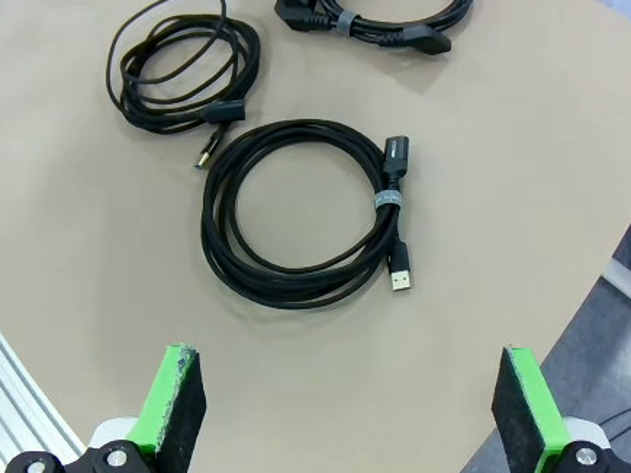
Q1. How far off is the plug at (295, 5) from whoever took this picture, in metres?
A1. Approximately 0.445 metres.

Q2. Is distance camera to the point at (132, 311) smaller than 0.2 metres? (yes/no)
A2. No.

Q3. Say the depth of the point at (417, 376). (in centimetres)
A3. Approximately 33.3 centimetres.

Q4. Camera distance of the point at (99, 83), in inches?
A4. Approximately 19.0 inches.

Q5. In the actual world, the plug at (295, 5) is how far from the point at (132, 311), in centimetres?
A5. Approximately 29.9 centimetres.

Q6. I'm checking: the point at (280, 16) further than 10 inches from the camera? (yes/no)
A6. Yes.

